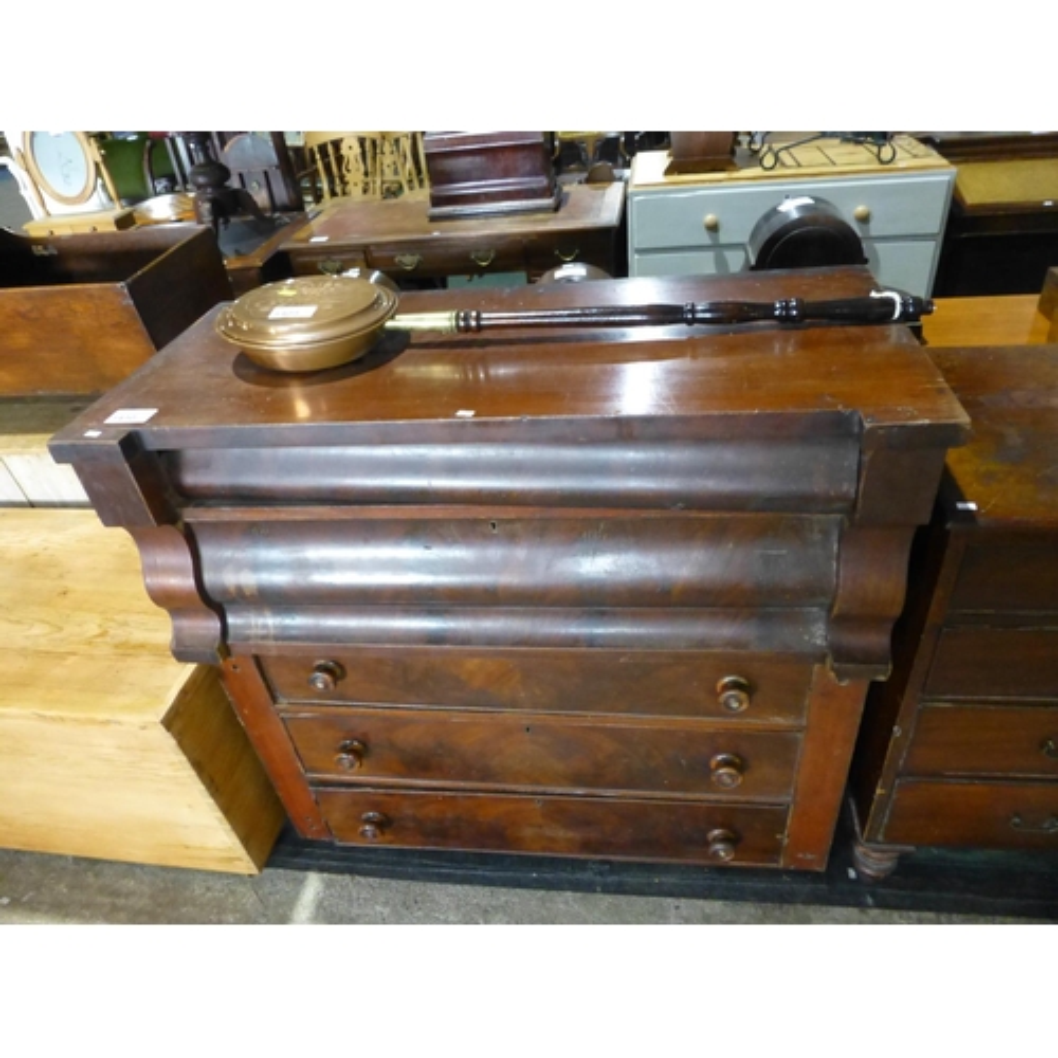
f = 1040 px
Looking through the camera, the drawer front at (538, 475) is about 144 cm away.
In camera coordinates, the brass pan lid at (307, 312) has a depth of 153 cm.
Of the spot at pixel (957, 822) and the deep convex drawer at (519, 557), the shallower in depth is the deep convex drawer at (519, 557).
The real-world distance between the drawer front at (538, 475) and the deep convex drawer at (519, 557) is approximately 15 cm.
From the viewpoint of this photo, the spot at pixel (993, 828) is 178 cm away.
The spot at pixel (908, 494) has a depth from the camera of 136 cm.
The depth at the spot at pixel (923, 384) is 138 cm.
